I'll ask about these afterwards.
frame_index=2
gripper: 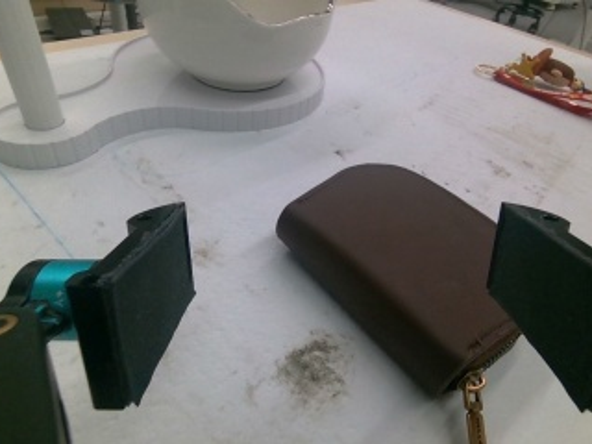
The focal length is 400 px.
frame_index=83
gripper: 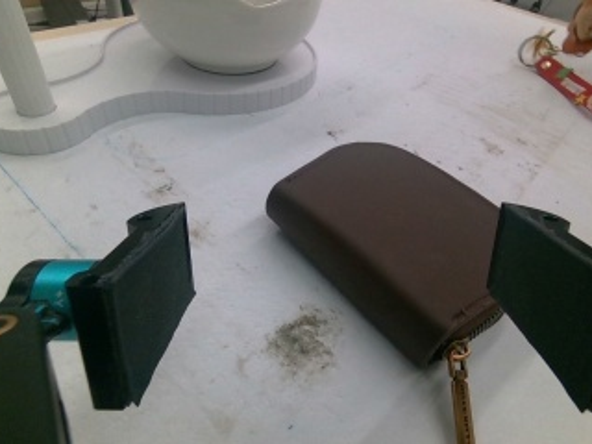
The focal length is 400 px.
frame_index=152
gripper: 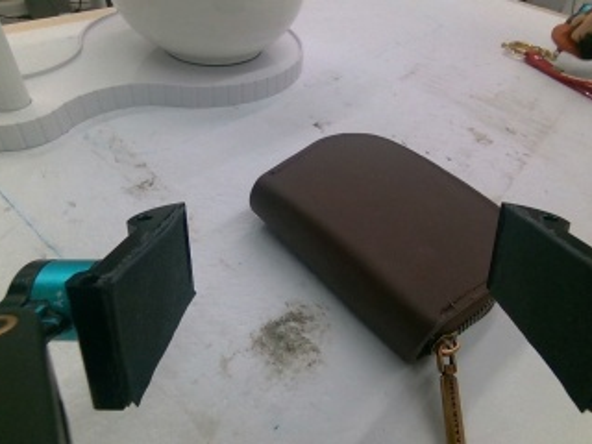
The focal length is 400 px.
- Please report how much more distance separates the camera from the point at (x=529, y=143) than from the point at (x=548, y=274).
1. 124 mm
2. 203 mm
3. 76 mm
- 2
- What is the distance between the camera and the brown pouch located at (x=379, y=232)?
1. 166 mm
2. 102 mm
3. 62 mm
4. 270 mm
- 1
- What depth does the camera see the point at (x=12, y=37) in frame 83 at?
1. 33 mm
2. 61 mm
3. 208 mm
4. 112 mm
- 3
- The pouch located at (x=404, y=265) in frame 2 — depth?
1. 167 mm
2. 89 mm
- 1
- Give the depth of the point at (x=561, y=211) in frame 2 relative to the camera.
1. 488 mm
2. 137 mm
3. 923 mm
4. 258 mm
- 4
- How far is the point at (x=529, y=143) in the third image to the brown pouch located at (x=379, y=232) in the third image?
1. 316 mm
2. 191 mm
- 2
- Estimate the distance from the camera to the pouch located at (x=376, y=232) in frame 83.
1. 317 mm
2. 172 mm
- 2
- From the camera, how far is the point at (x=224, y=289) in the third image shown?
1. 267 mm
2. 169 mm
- 2
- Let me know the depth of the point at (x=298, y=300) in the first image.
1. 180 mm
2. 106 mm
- 1
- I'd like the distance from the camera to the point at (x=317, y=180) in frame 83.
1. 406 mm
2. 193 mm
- 2
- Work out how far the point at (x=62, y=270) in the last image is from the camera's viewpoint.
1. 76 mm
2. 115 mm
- 1
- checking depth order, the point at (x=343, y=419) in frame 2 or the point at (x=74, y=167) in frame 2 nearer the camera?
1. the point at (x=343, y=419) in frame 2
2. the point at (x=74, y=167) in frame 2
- 1
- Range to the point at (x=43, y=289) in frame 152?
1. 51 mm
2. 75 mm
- 2
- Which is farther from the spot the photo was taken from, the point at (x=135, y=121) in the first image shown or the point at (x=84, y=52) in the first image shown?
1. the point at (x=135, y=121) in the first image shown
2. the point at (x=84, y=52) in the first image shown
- 2
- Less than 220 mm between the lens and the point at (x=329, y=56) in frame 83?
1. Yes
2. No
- 2
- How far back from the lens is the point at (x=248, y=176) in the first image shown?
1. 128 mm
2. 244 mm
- 2
